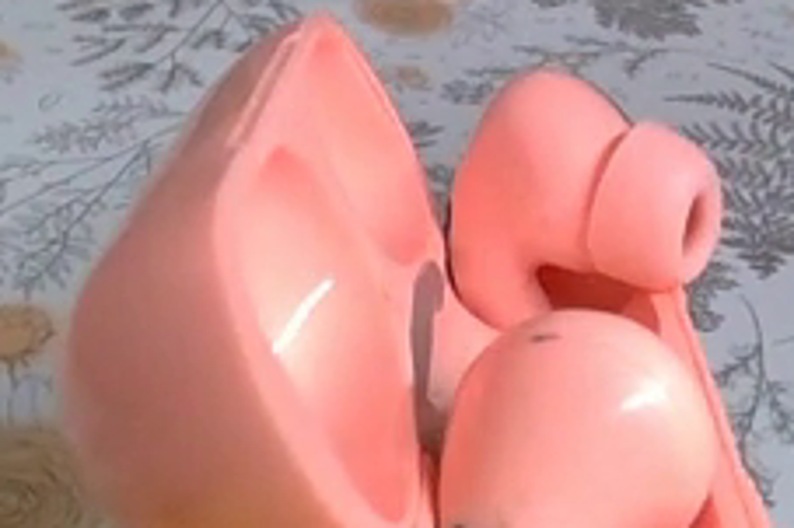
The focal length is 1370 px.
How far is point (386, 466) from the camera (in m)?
0.070
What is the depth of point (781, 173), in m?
0.487
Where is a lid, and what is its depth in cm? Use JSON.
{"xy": [253, 316], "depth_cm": 6.0}
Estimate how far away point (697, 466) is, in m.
0.073
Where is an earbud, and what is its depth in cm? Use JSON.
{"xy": [582, 438], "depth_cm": 7.0}
